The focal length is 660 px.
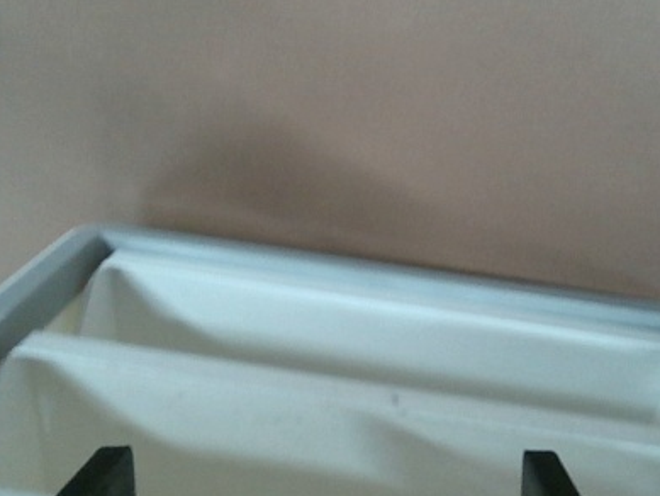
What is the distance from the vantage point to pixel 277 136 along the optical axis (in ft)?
0.920

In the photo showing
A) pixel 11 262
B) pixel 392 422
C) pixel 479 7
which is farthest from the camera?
pixel 11 262

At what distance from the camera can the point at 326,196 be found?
0.942 ft

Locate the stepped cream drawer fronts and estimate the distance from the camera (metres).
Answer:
(382, 418), 0.219 metres

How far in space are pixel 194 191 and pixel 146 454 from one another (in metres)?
0.115

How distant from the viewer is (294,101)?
0.273 meters

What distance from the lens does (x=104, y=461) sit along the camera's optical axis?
0.143 metres

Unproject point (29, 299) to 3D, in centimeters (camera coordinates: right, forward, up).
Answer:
(-10.9, 24.6, -1.9)

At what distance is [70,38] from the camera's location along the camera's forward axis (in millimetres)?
280

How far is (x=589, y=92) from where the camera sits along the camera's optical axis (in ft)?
0.815

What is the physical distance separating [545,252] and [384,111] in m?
0.092

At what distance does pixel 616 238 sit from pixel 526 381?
7.2cm

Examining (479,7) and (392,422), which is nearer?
(392,422)

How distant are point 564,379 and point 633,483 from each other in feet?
0.227

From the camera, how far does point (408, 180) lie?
27.7 centimetres

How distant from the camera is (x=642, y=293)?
278 mm

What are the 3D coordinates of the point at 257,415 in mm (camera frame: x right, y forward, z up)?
(-25, 228, -57)

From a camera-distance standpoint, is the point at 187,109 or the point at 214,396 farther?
the point at 187,109
